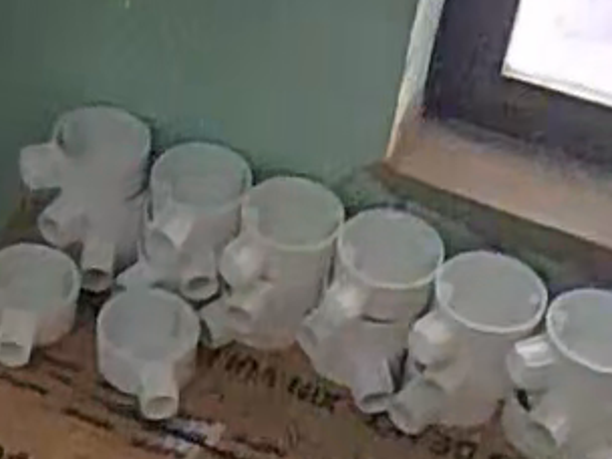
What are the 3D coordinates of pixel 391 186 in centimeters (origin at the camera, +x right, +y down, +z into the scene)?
(5.4, -2.7, 78.1)

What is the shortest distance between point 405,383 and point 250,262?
12.2cm

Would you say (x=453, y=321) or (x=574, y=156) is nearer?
(x=453, y=321)

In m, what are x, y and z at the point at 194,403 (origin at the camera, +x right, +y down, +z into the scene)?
(-0.072, 0.112, 0.784)

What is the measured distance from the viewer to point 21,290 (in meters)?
0.795

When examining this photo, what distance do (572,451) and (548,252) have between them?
12.0cm

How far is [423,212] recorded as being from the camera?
780 millimetres

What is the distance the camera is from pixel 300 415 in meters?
0.786

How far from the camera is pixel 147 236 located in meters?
0.794

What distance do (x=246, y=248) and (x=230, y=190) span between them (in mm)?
39

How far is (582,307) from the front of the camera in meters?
0.747

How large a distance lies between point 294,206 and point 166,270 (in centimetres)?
9.5

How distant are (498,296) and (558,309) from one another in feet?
0.115

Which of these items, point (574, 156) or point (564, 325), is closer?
point (564, 325)

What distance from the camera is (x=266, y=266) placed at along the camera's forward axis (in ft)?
2.569

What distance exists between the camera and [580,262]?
763 millimetres

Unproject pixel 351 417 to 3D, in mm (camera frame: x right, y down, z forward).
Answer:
(28, 120, 792)

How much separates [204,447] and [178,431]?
19mm

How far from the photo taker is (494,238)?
772 millimetres

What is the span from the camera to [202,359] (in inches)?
31.43
